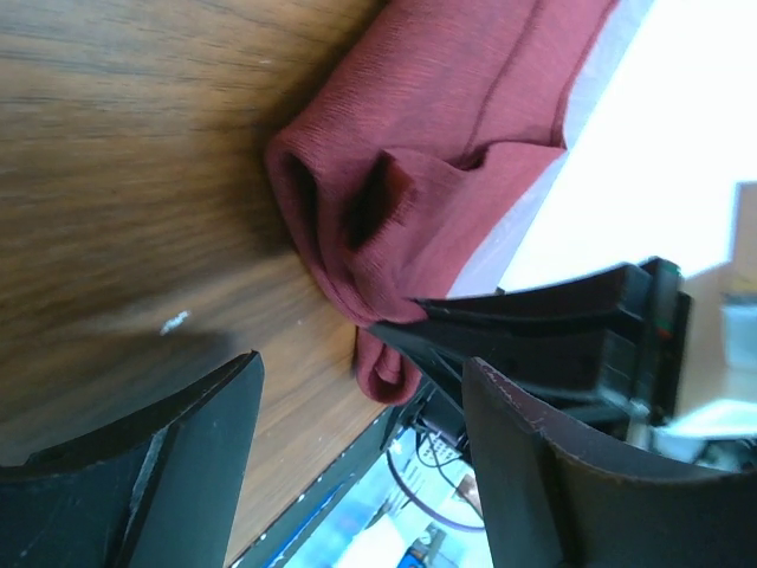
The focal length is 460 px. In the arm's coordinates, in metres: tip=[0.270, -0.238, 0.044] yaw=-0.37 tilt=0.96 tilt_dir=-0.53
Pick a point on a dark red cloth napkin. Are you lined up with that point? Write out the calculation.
Dark red cloth napkin: at (434, 123)
Spot straight below the gripper: (275, 306)
Offset right in the picture ≈ 0.084 m
Offset up in the picture ≈ 0.028 m
Picture right, in the arm's axes = (cos(yaw), sin(yaw)) = (cos(-0.37), sin(-0.37)) = (0.932, -0.362)
Picture up, in the arm's axes = (-sin(yaw), cos(yaw)) = (0.362, 0.932)
Move = offset right × picture right + offset up × picture up = 0.084 × (0.932, -0.362) + 0.028 × (0.362, 0.932) = (0.088, -0.004) m
Target = tip + move = (0.270, -0.238) + (0.088, -0.004) = (0.358, -0.242) m
Length of the move = √(0.088² + (-0.004)²) = 0.088 m
Lined up (within 0.02 m)? 0.088 ≥ 0.02, so no
